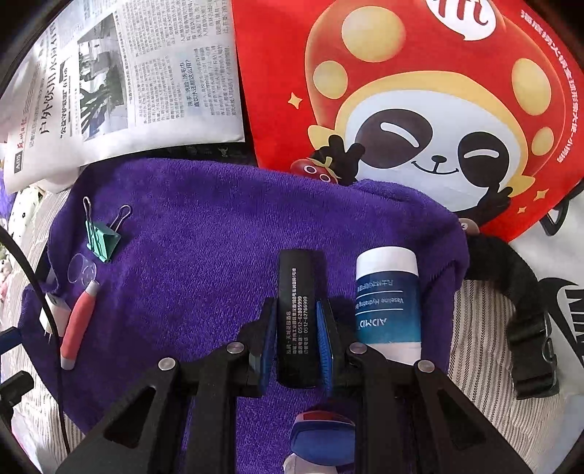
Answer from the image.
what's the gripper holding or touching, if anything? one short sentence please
it has a small black rectangular object between its fingers.

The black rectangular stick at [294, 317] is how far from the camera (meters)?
0.116 m

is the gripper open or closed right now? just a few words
mostly closed, around something

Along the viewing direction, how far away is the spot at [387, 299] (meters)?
0.097 m

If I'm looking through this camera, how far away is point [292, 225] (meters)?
0.142 m

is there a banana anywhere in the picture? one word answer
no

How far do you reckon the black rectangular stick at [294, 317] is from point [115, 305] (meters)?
0.136 m

